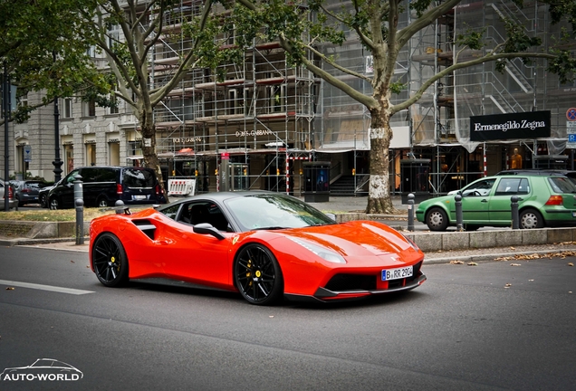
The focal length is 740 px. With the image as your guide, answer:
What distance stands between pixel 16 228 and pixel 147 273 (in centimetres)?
915

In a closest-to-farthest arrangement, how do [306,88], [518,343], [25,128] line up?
[518,343] < [306,88] < [25,128]

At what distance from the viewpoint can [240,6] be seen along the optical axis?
1075 inches

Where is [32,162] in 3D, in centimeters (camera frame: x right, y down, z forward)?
(-2099, -271, 6088)

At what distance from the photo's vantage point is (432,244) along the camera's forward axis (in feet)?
42.4

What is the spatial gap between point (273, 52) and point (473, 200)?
29.3 metres

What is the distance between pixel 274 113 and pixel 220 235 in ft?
119

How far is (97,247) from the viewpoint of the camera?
994 cm

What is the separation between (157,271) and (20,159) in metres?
58.5

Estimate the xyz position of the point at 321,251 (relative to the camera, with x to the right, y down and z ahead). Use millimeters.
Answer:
(336, 567, 7551)

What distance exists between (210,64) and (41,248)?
48.9 feet

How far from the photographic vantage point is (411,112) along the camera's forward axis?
38219mm

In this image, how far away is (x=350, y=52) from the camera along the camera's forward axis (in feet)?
137

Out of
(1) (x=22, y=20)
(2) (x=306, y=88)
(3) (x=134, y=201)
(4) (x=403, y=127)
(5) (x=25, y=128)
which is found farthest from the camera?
(5) (x=25, y=128)

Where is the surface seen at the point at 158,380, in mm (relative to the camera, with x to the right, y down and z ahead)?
(-902, 1285, 5148)

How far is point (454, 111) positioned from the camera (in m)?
38.2

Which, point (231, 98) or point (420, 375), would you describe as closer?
point (420, 375)

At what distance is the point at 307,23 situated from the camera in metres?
26.1

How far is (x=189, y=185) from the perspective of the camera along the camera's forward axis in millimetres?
44125

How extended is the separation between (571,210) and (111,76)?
21291 mm

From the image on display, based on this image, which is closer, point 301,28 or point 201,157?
point 301,28

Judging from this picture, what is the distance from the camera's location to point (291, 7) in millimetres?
23328
